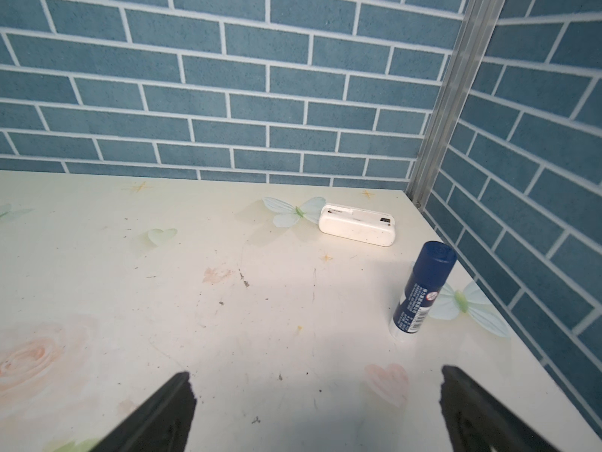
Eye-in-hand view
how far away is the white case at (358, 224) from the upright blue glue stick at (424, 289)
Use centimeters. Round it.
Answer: 15
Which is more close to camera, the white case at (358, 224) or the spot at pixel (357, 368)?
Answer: spot at pixel (357, 368)
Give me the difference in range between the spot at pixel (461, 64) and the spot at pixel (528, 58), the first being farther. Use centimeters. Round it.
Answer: 8
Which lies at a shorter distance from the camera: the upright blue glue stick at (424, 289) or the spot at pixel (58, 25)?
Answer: upright blue glue stick at (424, 289)
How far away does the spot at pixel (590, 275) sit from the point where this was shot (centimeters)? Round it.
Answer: 24
